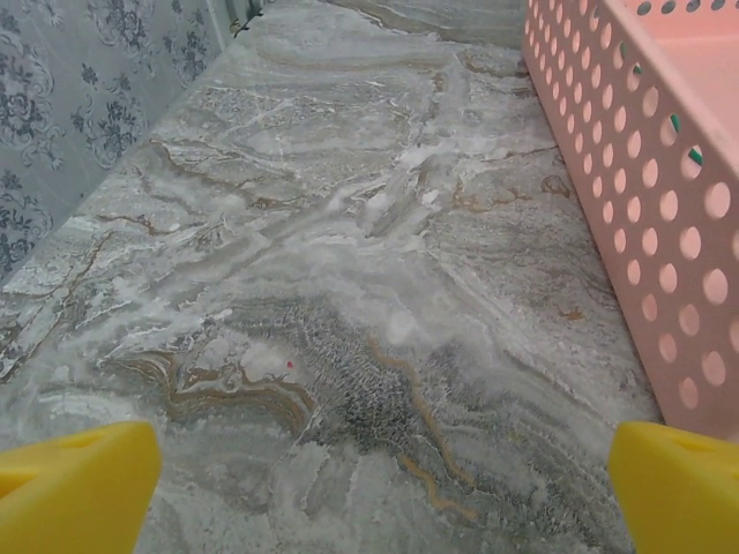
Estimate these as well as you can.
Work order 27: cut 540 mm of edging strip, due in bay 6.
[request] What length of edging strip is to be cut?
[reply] 540 mm
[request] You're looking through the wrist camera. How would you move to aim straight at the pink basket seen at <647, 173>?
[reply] Go 0.084 m to the right and 0.040 m up.
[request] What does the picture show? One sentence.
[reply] A grey marble-patterned surface with a pink perforated basket on the right, patterned wallpaper on the left, and yellow gripper tips at the bottom corners.
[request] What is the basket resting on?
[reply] The basket is on the grey marble-patterned surface.
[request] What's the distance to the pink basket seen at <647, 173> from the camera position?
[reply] Maybe 0.142 m.
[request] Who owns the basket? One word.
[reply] Unknown
